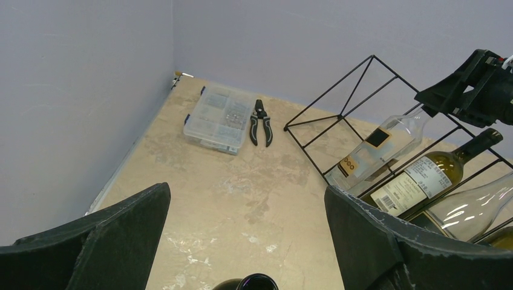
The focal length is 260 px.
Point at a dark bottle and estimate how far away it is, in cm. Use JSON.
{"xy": [428, 178], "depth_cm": 46.2}
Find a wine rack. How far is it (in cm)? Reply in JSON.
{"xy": [339, 117], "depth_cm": 78.2}
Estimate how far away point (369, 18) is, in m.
0.616
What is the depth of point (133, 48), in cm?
53.3
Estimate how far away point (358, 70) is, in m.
0.708
